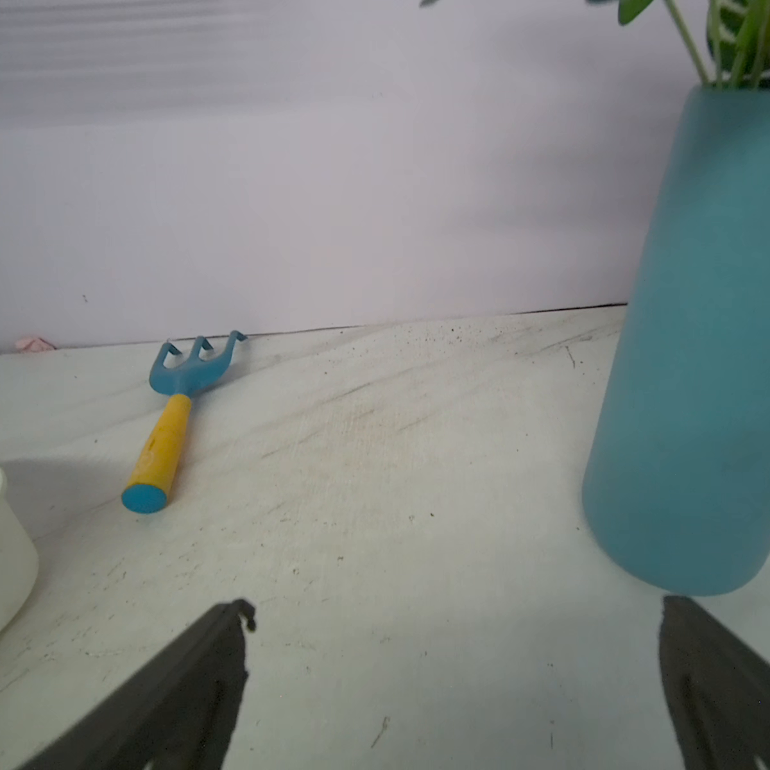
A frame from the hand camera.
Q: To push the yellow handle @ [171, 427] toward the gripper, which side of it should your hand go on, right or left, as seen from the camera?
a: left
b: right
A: a
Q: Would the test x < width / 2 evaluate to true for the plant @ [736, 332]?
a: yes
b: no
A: b
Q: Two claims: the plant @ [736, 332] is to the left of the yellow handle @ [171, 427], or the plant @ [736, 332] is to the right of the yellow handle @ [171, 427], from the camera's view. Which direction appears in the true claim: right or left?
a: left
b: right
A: b
